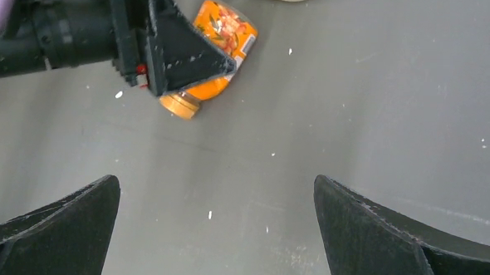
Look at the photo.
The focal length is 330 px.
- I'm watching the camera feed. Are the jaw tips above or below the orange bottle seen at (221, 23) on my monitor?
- below
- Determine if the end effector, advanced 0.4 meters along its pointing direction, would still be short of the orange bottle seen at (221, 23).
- no
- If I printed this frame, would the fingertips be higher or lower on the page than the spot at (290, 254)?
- higher
